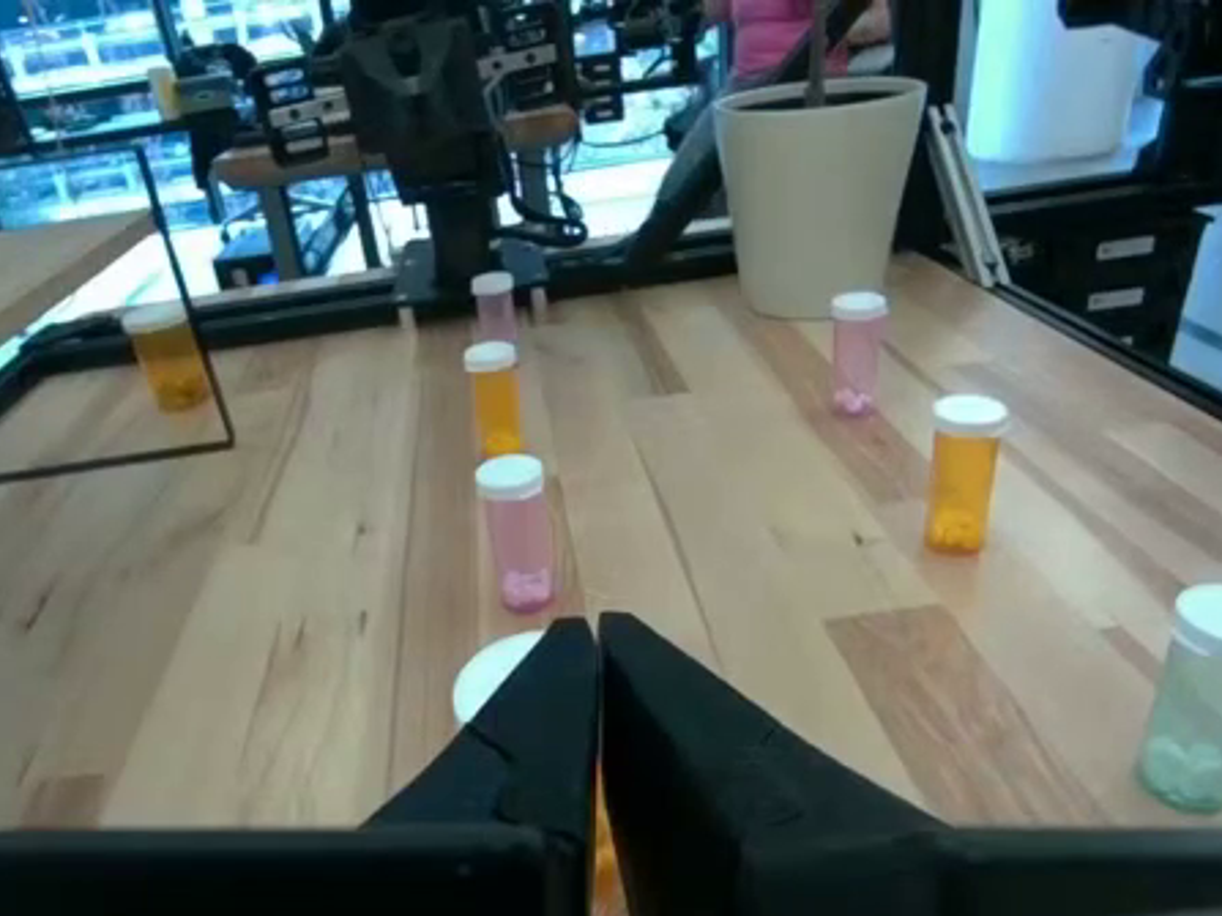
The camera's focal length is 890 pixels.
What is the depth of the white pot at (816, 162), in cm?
57.5
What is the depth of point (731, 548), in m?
0.389
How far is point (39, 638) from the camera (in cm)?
39.9
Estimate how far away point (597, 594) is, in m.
0.373
